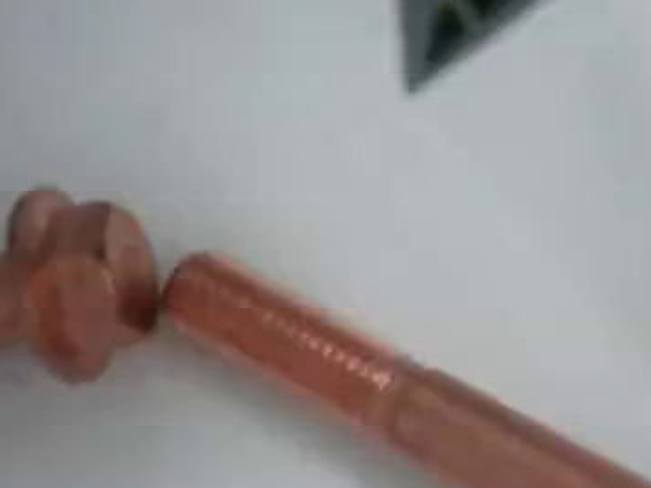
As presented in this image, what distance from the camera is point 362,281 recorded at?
7.38 inches

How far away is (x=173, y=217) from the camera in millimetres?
185

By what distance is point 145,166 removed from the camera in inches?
7.22

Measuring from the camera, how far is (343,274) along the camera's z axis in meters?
0.187

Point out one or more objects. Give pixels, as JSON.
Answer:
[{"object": "long bolt", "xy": [508, 452]}]
